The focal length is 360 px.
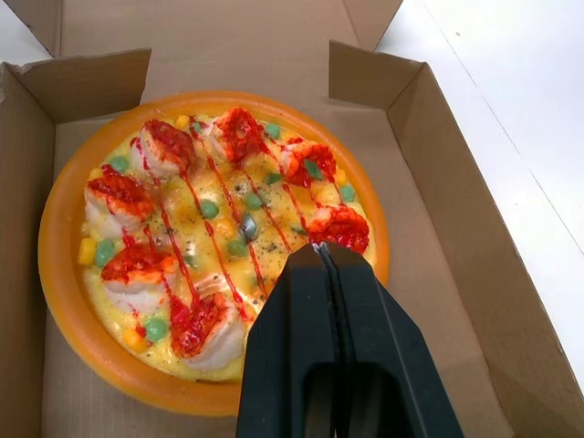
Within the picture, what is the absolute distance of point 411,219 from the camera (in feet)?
0.72

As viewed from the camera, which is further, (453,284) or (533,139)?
(533,139)

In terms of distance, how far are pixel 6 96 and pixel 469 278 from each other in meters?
0.24

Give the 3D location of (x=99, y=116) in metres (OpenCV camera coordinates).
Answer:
(-0.111, -0.060, 0.203)

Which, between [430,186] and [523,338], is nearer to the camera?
[523,338]

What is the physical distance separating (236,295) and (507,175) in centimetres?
20.8

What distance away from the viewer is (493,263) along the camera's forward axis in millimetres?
180

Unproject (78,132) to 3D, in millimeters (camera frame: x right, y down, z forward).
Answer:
(-120, -49, 197)

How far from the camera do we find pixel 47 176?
0.18 meters

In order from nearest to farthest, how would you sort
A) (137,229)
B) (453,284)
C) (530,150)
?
(137,229) → (453,284) → (530,150)

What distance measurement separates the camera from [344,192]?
0.651ft

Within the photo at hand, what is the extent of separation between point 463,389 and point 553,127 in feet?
0.73

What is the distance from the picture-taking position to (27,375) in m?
0.14

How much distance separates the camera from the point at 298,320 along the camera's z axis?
2.47 inches

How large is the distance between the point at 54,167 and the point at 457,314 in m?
0.23

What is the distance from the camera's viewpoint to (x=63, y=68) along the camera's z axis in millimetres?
170

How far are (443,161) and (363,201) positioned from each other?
0.177 feet

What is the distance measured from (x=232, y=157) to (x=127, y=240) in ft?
0.22

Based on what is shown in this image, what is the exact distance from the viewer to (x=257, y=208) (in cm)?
18.7

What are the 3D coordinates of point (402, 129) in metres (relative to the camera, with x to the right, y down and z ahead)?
(0.073, -0.061, 0.239)

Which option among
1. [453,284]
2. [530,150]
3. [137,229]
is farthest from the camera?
[530,150]

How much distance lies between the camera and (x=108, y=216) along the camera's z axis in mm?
160
